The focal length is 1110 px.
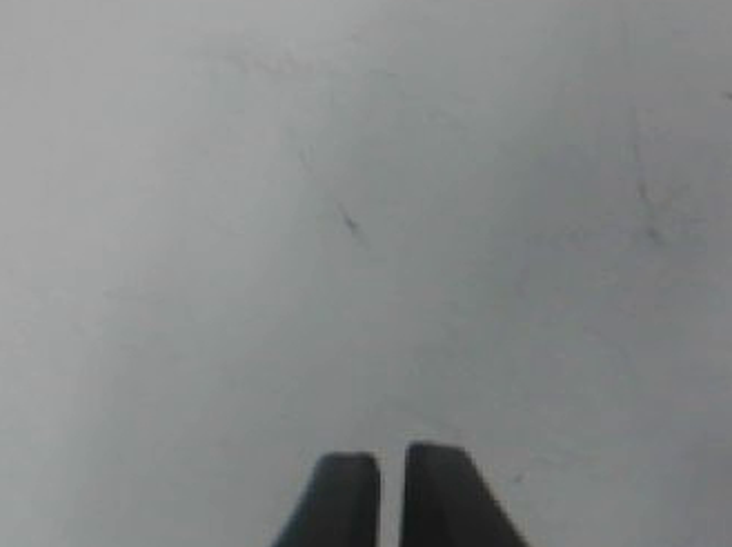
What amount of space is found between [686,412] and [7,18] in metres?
0.15

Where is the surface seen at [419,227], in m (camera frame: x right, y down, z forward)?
(0.010, -0.009, 0.213)

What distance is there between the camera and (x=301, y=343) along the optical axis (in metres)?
0.21

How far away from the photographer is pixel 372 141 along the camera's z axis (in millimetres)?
211

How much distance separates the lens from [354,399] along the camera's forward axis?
21.4 centimetres

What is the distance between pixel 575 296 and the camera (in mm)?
218

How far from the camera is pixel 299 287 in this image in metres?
0.21

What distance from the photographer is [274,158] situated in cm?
20.9

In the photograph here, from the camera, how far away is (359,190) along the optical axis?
0.21 metres

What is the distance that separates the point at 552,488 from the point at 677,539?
28 millimetres

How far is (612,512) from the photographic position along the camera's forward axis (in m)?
0.22

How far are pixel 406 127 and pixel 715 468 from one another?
93mm

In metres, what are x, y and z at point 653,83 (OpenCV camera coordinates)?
(0.056, -0.037, 0.216)

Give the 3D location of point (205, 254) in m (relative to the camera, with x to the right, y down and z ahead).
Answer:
(-0.030, -0.004, 0.209)

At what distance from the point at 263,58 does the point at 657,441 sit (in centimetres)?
10.8

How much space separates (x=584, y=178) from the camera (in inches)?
8.50

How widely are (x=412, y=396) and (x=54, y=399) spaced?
6.7 cm

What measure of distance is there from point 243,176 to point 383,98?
30mm
